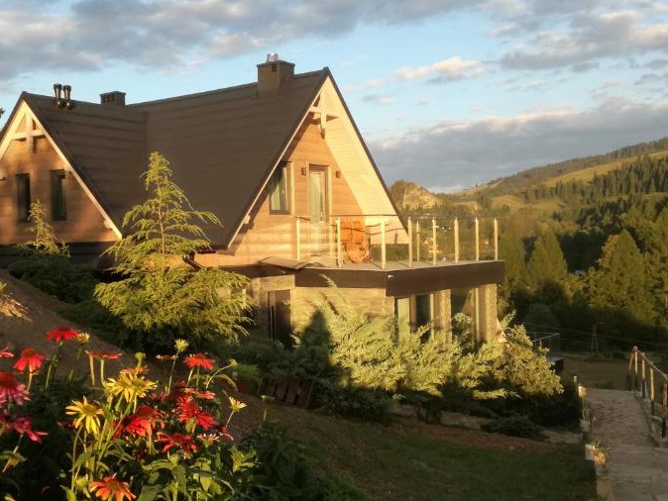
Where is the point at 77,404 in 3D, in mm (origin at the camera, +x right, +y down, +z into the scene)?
(-1076, 648, 3429)

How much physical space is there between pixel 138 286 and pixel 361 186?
1112cm

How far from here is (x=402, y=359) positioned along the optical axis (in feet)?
43.6

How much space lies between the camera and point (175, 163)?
18.0m

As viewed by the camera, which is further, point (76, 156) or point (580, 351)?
point (580, 351)

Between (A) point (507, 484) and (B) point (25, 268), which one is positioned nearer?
(A) point (507, 484)

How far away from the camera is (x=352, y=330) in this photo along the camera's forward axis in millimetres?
13569

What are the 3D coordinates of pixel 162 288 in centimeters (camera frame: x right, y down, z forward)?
(-207, 46, 991)

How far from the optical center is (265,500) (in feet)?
14.7

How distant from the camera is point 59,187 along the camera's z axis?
1784cm

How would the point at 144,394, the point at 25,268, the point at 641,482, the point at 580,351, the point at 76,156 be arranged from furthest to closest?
the point at 580,351
the point at 76,156
the point at 25,268
the point at 641,482
the point at 144,394

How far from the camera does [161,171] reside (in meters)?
11.2

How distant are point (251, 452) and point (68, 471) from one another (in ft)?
3.28

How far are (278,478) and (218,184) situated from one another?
1238cm

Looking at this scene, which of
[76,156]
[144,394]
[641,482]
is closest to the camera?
[144,394]

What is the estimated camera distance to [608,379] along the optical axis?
35118 millimetres

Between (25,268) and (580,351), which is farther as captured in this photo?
(580,351)

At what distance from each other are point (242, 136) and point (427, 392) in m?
7.26

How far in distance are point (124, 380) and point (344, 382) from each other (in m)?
8.88

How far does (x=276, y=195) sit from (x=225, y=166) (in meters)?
1.52

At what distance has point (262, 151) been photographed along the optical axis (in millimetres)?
16945

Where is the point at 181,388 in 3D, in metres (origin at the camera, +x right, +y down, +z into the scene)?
(-0.79, 0.72, 4.29)

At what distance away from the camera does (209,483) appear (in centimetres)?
387
